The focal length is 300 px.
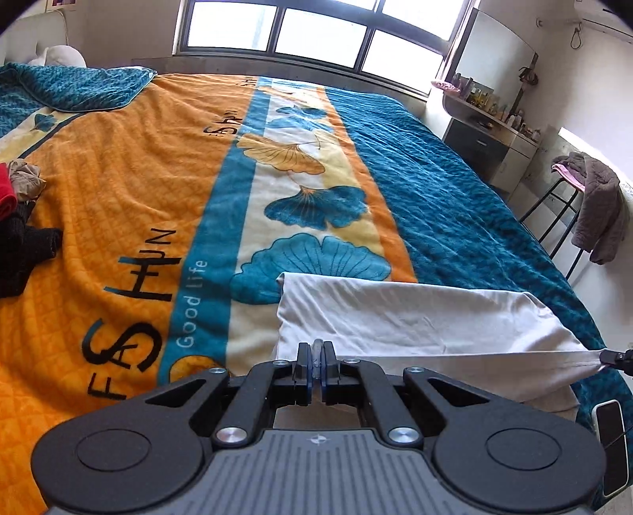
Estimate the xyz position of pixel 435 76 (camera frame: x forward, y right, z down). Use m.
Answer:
(1.776, 0.905, -1.582)

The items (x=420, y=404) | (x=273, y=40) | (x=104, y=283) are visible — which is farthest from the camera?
(x=273, y=40)

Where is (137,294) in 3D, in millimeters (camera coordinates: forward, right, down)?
(281, -202, 17)

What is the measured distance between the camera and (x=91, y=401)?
0.185m

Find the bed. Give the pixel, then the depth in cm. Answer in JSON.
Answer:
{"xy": [139, 178], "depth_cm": 43.3}

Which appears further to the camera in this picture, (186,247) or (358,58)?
(358,58)

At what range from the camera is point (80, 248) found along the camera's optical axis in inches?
11.51

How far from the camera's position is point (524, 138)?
65.19 inches

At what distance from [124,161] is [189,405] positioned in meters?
0.617

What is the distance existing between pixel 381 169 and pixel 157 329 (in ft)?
1.920

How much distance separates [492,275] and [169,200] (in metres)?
0.557

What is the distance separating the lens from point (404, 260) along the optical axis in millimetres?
422

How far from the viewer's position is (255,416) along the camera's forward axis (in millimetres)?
68

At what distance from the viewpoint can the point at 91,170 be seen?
1.410 feet

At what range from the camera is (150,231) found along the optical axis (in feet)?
1.148

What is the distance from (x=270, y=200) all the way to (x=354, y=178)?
20.7 centimetres

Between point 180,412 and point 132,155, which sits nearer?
point 180,412

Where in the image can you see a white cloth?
[415, 317]

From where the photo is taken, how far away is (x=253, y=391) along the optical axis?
0.081 meters
